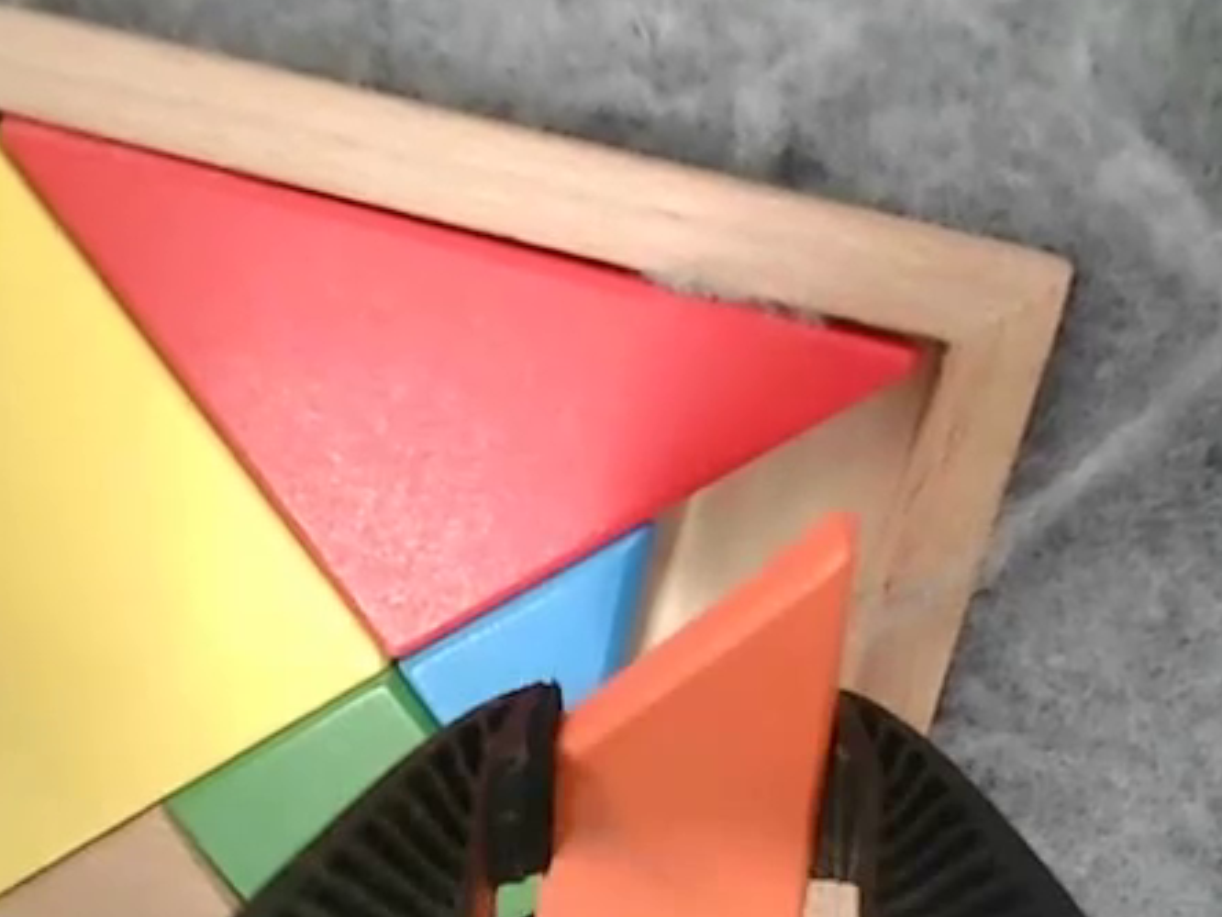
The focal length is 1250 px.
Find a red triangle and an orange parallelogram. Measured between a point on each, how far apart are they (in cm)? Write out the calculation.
Red triangle: at (444, 441), depth: about 14.1 cm
Orange parallelogram: at (678, 824), depth: about 12.5 cm
Gap in the image plane: about 4.8 cm
Depth gap = 14.1 - 12.5 = 1.6 cm
Straight-line distance = sqrt(gap in the image plane^2 + depth gap^2) = sqrt(4.8^2 + 1.6^2) = 5.1 cm
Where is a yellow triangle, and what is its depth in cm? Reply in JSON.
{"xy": [103, 546], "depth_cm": 14.7}
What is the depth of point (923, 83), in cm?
13.4
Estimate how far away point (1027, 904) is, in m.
0.10
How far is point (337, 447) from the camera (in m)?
0.14
